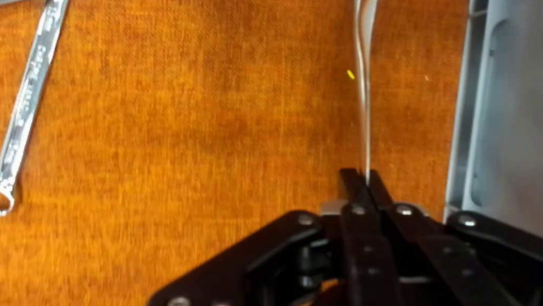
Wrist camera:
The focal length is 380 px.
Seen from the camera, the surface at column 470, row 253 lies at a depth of 9.5 cm.
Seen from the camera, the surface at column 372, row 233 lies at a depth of 10.7 cm.
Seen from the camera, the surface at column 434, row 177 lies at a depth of 26.1 cm.
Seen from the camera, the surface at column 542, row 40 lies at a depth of 19.8 cm.
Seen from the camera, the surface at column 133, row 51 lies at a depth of 23.1 cm.
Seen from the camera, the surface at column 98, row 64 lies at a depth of 23.1 cm.
